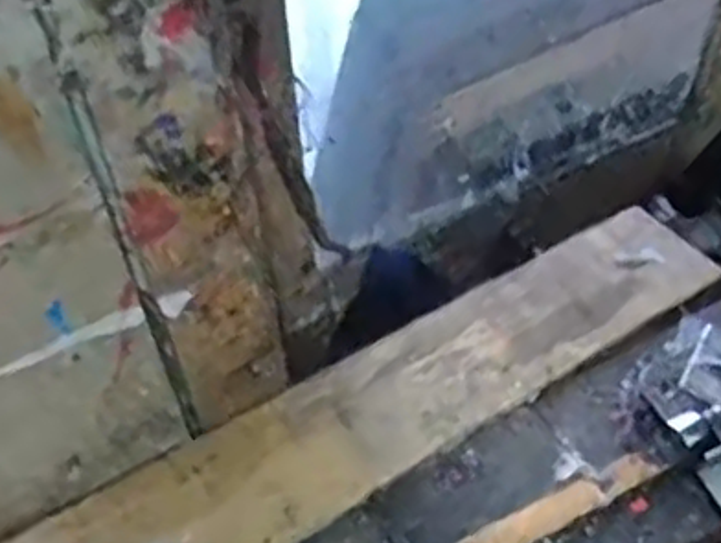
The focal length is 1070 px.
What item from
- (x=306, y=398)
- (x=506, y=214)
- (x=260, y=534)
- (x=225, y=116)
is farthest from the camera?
(x=506, y=214)

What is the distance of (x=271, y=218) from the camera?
1.904 ft

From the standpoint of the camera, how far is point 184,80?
0.348 m

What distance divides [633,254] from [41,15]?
35.4cm

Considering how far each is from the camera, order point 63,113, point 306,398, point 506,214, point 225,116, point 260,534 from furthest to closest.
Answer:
point 506,214, point 306,398, point 260,534, point 225,116, point 63,113

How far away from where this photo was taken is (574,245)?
578 millimetres

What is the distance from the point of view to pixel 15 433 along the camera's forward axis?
44.2cm

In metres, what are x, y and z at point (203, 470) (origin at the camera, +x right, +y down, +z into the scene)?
(-0.072, 0.091, 0.493)

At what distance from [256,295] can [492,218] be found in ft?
0.886

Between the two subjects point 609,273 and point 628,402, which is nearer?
point 628,402

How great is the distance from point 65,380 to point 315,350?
0.274 metres

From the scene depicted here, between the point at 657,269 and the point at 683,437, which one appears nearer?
the point at 683,437

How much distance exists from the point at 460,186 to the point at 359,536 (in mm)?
269

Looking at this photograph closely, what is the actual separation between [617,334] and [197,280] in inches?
8.52

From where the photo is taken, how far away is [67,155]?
0.349 m

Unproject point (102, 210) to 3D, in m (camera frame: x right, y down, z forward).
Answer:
(-0.089, -0.021, 0.375)

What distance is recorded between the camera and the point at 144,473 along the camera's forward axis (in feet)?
1.635

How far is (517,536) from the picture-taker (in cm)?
47.1

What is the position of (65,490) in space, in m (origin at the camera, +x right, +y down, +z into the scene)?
(-0.134, 0.100, 0.493)

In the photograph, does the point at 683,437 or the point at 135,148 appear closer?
the point at 135,148

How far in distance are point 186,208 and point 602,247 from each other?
0.863ft

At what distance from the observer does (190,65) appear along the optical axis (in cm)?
34.5

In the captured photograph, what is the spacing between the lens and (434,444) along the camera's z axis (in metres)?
0.489
